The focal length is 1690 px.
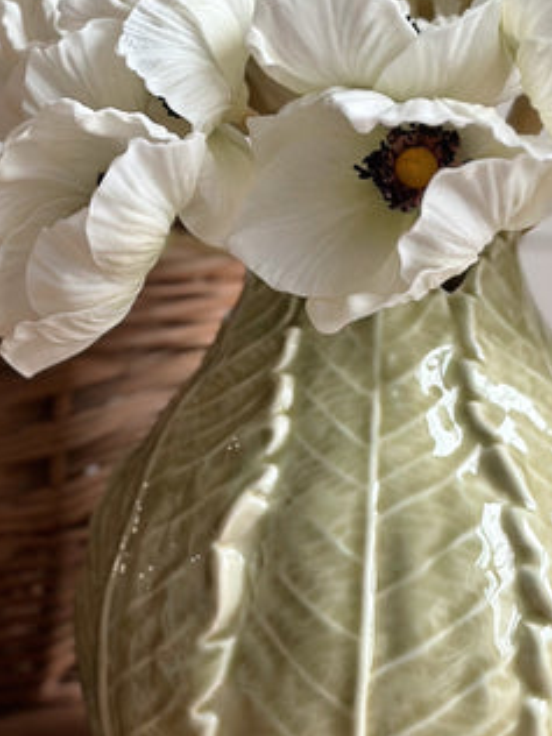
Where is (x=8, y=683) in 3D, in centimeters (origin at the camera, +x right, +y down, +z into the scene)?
(-12, 14, 75)

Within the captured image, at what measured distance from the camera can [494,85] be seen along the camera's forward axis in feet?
1.62

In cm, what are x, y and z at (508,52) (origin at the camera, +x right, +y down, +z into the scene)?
(7, -9, 49)

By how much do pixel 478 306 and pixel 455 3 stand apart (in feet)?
0.33

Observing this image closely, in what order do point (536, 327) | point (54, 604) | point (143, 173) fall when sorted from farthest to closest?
point (54, 604) > point (536, 327) > point (143, 173)

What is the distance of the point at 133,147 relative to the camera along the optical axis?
48cm

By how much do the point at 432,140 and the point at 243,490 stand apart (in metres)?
0.13

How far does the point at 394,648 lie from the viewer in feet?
1.69

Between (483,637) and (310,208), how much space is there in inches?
5.5

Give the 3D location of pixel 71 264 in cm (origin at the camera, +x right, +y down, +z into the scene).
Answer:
(-6, -3, 50)

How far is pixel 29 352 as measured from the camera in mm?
535

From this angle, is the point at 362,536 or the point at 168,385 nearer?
the point at 362,536

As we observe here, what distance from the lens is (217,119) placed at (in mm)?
516

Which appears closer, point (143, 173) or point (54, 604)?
point (143, 173)

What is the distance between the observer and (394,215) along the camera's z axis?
501 mm

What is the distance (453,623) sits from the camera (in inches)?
20.3

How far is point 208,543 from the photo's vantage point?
535 mm

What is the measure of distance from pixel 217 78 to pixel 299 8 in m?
0.04

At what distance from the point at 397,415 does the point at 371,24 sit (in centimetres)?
13

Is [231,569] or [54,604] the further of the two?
[54,604]

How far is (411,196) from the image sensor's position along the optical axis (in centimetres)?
49

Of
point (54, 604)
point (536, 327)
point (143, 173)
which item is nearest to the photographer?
point (143, 173)
